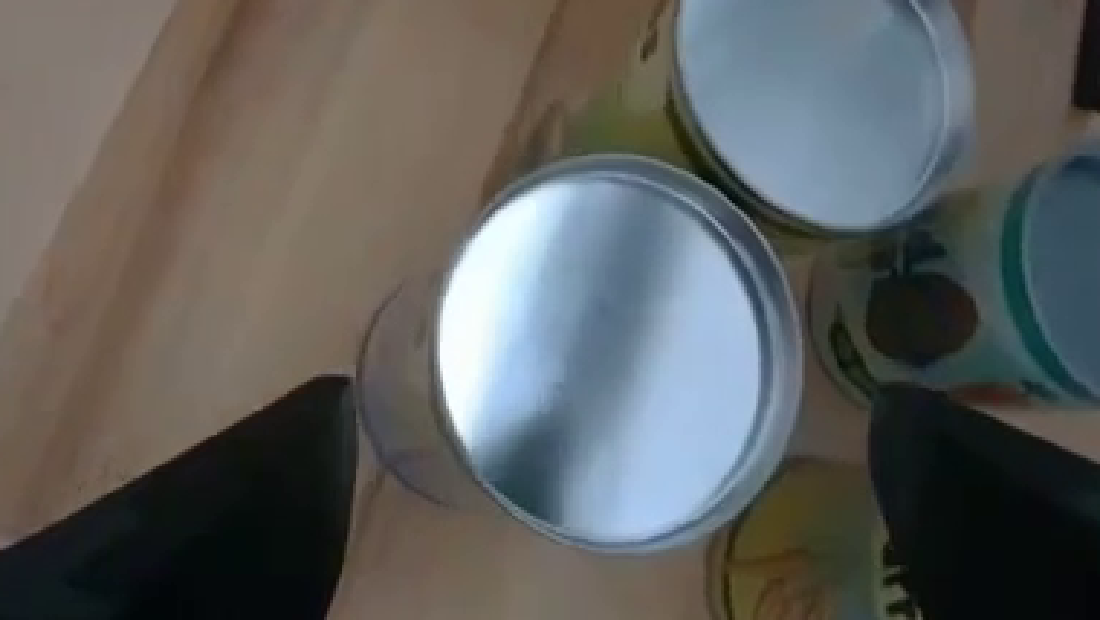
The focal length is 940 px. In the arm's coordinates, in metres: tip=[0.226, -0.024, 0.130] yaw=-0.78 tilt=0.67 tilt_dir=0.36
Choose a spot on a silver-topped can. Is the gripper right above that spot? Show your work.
Silver-topped can: pixel (609, 346)
Where the gripper would land: (521, 456)
Offset right in the image ≈ 0.015 m
Offset up in the image ≈ 0.019 m
Image right, in the arm's axes = (cos(yaw), sin(yaw)) = (cos(-0.78), sin(-0.78)) = (0.711, -0.703)
Image up, in the arm's axes = (-sin(yaw), cos(yaw)) = (0.703, 0.711)
Move = offset right * image right + offset up * image up = 0.015 * (0.711, -0.703) + 0.019 * (0.703, 0.711) = (0.024, 0.003) m
New position = tip + move = (0.226, -0.024) + (0.024, 0.003) = (0.250, -0.021) m
Length of the move = sqrt(0.024^2 + 0.003^2) = 0.024 m
Lined up (within 0.02 m)? 0.024 >= 0.02, so no
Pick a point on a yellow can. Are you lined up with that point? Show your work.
Yellow can: pixel (846, 606)
Where the gripper would land: (521, 456)
Offset right in the image ≈ 0.088 m
Offset up in the image ≈ -0.029 m
Image right, in the arm's axes = (cos(yaw), sin(yaw)) = (cos(-0.78), sin(-0.78)) = (0.711, -0.703)
Image up, in the arm's axes = (-sin(yaw), cos(yaw)) = (0.703, 0.711)
Move = offset right * image right + offset up * image up = 0.088 * (0.711, -0.703) + (-0.029) * (0.703, 0.711) = (0.042, -0.082) m
New position = tip + move = (0.226, -0.024) + (0.042, -0.082) = (0.268, -0.106) m
Length of the move = sqrt(0.042^2 + (-0.082)^2) = 0.092 m
Lined up (within 0.02 m)? 0.092 >= 0.02, so no
